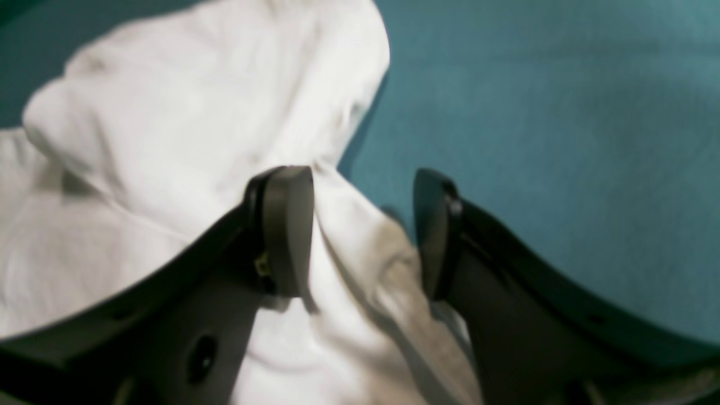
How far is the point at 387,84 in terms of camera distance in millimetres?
150

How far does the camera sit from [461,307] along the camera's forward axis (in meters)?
0.085

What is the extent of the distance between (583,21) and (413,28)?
0.081 meters

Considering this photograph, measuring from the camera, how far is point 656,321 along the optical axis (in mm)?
97

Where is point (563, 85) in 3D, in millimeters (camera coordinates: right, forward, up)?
(89, 135, 52)

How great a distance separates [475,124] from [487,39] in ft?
0.167

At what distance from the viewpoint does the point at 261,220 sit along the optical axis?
8.3 cm

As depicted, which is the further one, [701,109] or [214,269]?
[701,109]

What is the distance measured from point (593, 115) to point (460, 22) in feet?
0.259

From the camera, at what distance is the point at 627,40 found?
0.455 feet

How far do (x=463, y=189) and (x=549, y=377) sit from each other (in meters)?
0.078

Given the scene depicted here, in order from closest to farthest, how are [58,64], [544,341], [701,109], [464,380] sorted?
1. [544,341]
2. [464,380]
3. [701,109]
4. [58,64]

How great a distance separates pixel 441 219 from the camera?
85mm

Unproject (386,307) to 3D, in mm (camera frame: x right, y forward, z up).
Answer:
(8, 95, -32)

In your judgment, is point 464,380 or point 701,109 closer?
point 464,380

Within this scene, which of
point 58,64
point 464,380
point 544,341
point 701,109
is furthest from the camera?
point 58,64

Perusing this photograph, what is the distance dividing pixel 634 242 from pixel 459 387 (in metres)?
0.081

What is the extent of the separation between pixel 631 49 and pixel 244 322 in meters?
0.192

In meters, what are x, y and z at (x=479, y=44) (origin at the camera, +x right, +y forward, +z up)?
(0.058, 0.151, 0.078)

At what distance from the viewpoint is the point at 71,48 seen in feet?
0.691

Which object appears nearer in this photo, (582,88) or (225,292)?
(225,292)

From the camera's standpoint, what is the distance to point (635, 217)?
11.0 centimetres

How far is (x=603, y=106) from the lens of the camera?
0.422 ft
